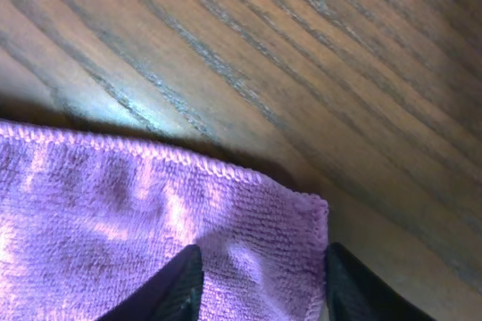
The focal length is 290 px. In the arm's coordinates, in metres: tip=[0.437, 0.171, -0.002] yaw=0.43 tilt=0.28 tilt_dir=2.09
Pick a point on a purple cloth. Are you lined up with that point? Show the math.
Purple cloth: pixel (96, 201)
Going straight down, the gripper lands at: (259, 264)
Error right in the picture ≈ -0.053 m
Error up in the picture ≈ 0.020 m
Picture right, in the arm's axes = (cos(yaw), sin(yaw)) = (cos(0.43), sin(0.43)) = (0.909, 0.417)
Picture up, in the arm's axes = (-sin(yaw), cos(yaw)) = (-0.417, 0.909)
Move = error right × picture right + error up × picture up = -0.053 × (0.909, 0.417) + 0.020 × (-0.417, 0.909) = (-0.057, -0.004) m
Goal = tip + move = (0.437, 0.171) + (-0.057, -0.004) = (0.380, 0.167) m
Distance to move = √((-0.057)² + (-0.004)²) = 0.057 m
Lined up (within 0.02 m)? 0.057 ≥ 0.02, so no
